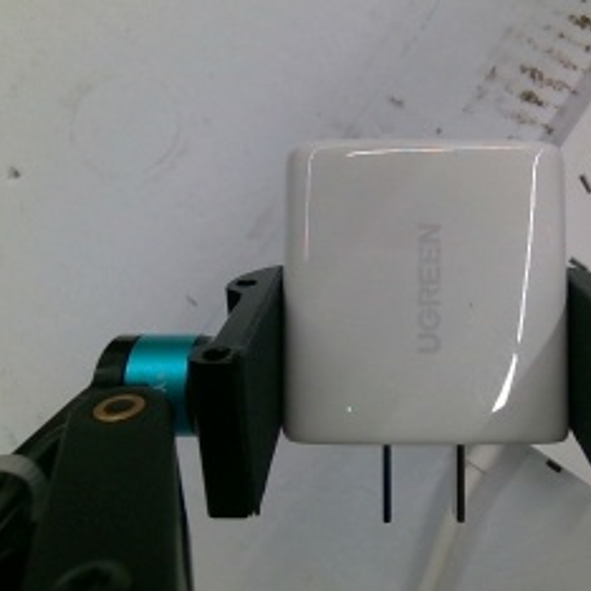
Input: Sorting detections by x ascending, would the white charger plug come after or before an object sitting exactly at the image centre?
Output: after
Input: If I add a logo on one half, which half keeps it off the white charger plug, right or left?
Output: left
